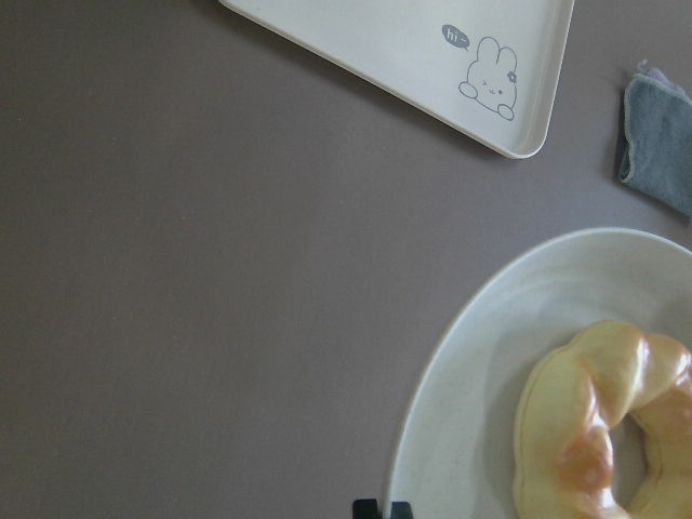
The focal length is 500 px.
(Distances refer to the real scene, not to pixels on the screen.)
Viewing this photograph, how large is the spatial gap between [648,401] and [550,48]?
37.0 centimetres

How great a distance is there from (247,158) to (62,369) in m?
0.166

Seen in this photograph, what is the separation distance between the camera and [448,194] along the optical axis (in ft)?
1.303

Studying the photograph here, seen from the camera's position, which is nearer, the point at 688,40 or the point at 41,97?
the point at 41,97

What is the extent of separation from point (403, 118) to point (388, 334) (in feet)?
0.539

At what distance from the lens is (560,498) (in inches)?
6.65

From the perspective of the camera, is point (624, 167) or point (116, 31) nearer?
point (116, 31)

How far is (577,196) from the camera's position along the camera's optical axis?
0.459 m

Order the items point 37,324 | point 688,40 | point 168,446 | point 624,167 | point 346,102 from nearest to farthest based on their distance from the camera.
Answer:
point 37,324, point 168,446, point 346,102, point 624,167, point 688,40

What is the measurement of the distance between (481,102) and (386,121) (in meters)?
0.094

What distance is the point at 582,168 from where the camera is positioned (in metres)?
0.465

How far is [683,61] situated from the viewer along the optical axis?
0.543 metres

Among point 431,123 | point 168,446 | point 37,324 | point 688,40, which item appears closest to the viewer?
point 37,324

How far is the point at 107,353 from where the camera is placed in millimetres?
287

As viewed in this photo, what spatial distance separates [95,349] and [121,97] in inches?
5.87

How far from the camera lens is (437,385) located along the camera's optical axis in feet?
0.551

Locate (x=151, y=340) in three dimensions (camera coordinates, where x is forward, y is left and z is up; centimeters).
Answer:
(29.8, 11.5, -4.6)

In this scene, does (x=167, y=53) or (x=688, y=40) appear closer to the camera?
(x=167, y=53)

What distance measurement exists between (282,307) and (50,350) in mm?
135

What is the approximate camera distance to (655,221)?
50.4 cm

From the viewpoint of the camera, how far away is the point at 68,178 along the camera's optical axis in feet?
0.936

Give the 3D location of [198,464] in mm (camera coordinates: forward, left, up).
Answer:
(304, 90, -122)

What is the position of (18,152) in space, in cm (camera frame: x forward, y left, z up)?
(27.6, 18.0, 6.0)
